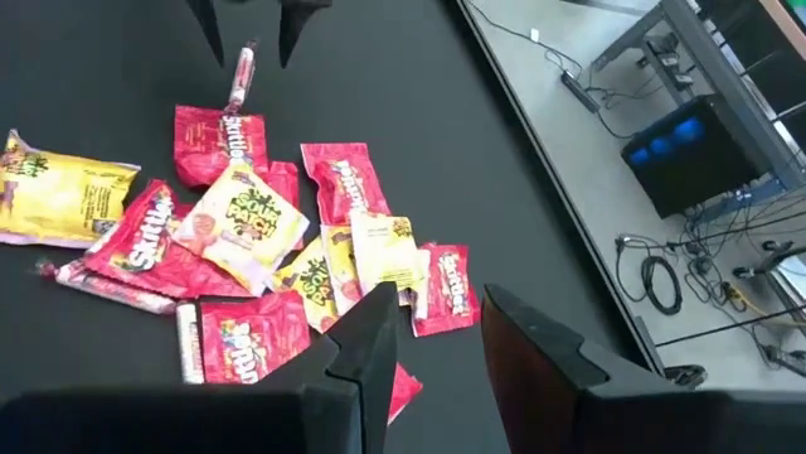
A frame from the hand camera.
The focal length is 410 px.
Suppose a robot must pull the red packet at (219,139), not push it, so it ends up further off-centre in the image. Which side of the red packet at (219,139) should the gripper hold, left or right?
left
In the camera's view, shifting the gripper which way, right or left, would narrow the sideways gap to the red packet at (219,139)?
left
